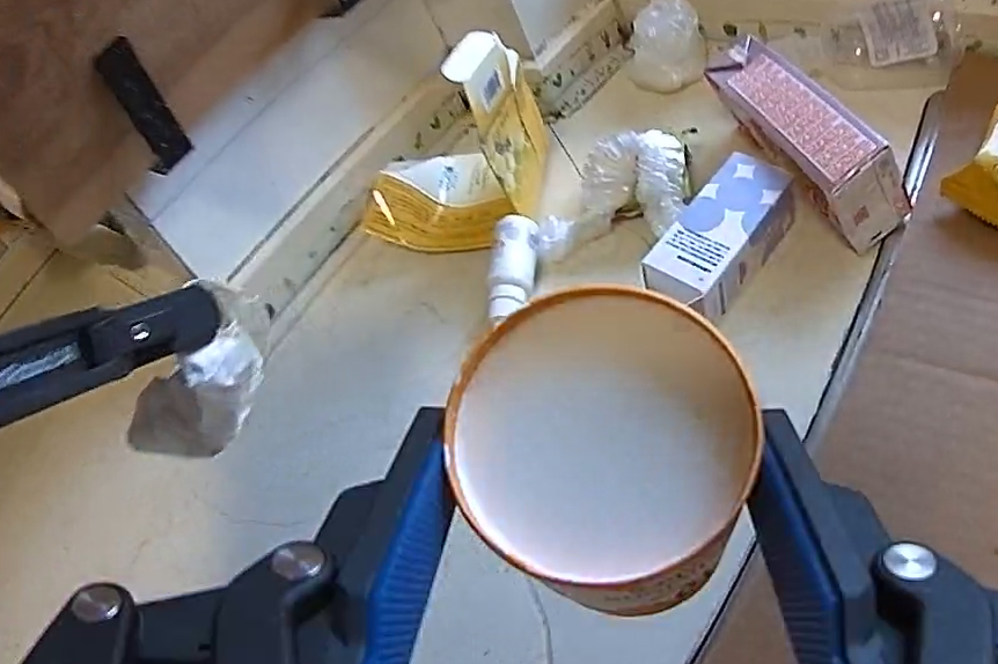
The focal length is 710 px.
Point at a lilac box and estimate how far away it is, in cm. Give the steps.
Position in the image: (721, 237)
Edges: (685, 206), (760, 265)
Apparent span = √((760 − 685)² + (265 − 206)²) = 95 px
True span ≈ 4.5 cm
Distance = focal length × true span / apparent span = 710 × 4.5 / 95 = 33.6 cm
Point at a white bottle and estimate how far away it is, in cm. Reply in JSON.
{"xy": [513, 272], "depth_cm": 36.7}
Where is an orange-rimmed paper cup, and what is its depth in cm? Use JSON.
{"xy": [606, 445], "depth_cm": 10.5}
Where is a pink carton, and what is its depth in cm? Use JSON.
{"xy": [814, 139], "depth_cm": 32.0}
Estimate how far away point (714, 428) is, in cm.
10.6
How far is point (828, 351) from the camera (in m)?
0.30
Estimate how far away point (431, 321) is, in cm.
39.0
